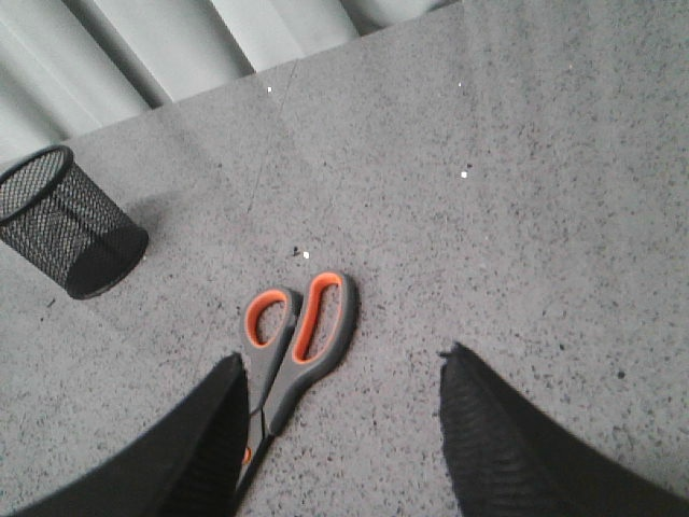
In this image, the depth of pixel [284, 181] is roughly 43.9 cm.
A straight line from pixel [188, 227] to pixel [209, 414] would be 38.6 cm long.
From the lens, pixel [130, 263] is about 44.9 cm away.
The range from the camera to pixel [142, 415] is 33.1 cm.
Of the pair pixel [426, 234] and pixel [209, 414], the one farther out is pixel [426, 234].
